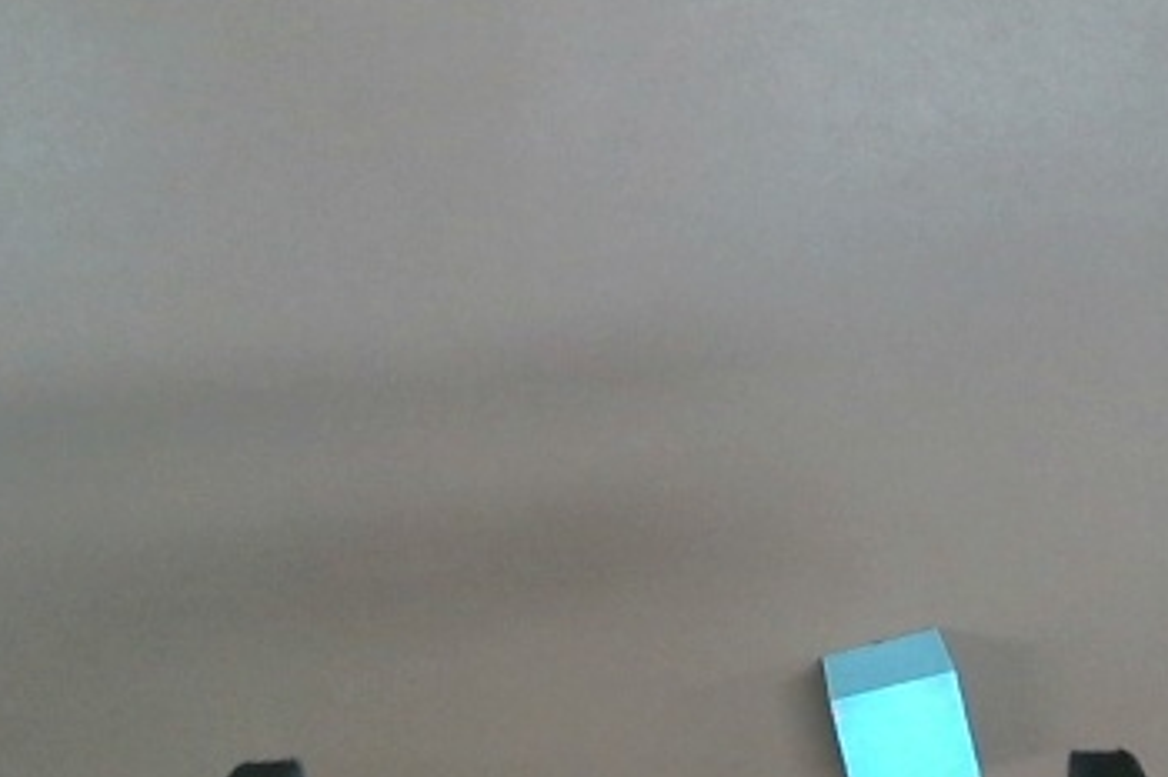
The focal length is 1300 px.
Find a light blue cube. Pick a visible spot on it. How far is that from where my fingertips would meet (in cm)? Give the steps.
Where the fingertips would meet: at (694, 772), depth ≈ 16.4 cm
Light blue cube: at (899, 715), depth ≈ 62.0 cm
Forward = object depth − fingertip depth = 62.0 − 16.4 = 45.6 cm
Right of the fingertips ≈ 6.8 cm
Down from the fingertips ≈ 13.9 cm
Distance = √(forward² + right² + down²) = √(45.6² + 6.8² + 13.9²) = 48.2 cm
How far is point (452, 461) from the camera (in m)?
0.65
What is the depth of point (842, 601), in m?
0.67
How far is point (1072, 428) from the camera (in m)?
0.66
